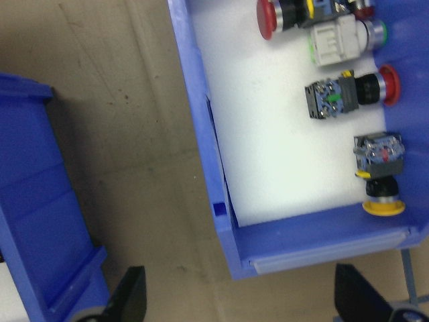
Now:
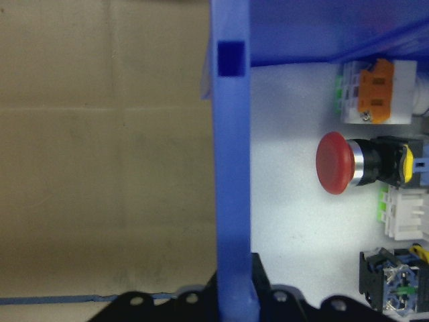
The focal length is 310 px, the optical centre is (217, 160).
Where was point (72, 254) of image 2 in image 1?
out of view
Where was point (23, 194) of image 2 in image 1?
out of view
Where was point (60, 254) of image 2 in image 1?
out of view
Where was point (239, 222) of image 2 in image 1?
moved
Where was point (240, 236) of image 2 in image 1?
moved
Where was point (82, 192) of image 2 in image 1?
out of view
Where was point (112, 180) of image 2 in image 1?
out of view
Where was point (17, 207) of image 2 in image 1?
out of view
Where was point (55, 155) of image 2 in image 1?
out of view
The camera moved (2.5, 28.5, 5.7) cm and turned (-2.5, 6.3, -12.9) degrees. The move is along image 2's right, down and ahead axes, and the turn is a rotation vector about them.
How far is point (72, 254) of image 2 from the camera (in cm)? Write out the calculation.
Same point in image 1: out of view, so can't triangulate
Estimated depth ≈ 37.0 cm
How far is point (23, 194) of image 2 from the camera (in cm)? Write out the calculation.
Same point in image 1: out of view, so can't triangulate
Estimated depth ≈ 34.9 cm
